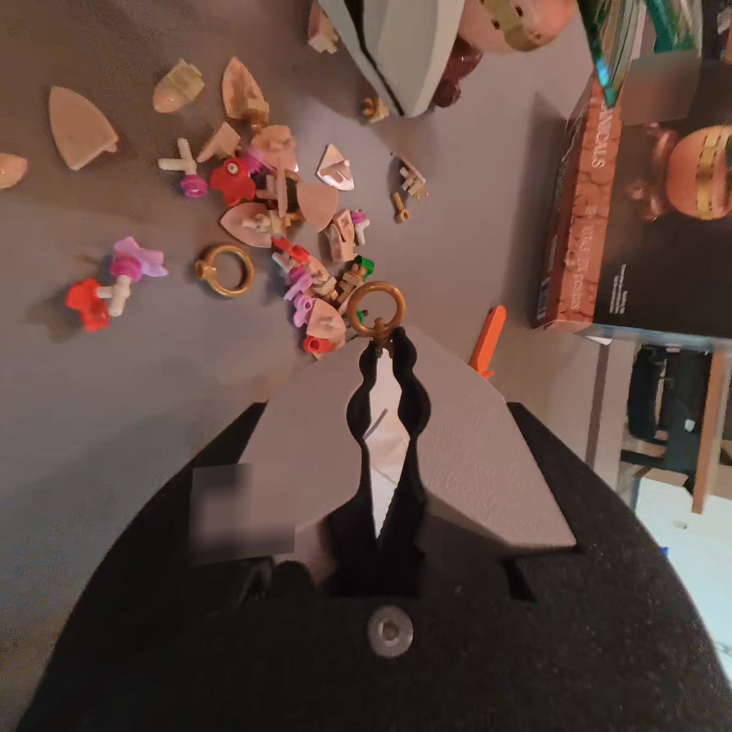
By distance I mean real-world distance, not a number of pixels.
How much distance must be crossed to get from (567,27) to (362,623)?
437mm

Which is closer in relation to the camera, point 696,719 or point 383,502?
point 696,719

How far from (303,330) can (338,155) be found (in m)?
0.078

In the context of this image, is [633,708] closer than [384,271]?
Yes

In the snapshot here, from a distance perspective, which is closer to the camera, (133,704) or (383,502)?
(133,704)

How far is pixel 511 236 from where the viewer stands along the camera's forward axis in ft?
0.910

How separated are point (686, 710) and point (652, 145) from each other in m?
0.329

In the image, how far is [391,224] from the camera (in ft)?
0.639

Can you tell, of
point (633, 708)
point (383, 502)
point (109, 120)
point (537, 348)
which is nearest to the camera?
point (633, 708)

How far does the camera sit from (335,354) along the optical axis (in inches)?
4.45

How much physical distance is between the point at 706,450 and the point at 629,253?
1515 mm

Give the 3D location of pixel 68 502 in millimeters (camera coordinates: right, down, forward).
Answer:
(-87, 41, 119)

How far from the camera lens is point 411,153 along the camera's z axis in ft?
0.655

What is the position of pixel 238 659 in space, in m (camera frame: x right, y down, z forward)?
(-0.015, 0.036, 0.048)

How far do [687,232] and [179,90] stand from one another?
0.984 feet

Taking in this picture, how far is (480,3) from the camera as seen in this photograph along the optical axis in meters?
0.141

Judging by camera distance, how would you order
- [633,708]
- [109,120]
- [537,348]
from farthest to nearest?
[537,348] > [109,120] > [633,708]

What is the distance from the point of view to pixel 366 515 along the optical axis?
7.6 cm

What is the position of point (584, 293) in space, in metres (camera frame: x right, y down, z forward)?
(0.158, -0.052, 0.260)

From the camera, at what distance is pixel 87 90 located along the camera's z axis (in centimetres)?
11.2

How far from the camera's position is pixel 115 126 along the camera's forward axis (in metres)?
0.117

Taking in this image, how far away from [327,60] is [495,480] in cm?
17.8

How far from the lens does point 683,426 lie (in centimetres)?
138.0
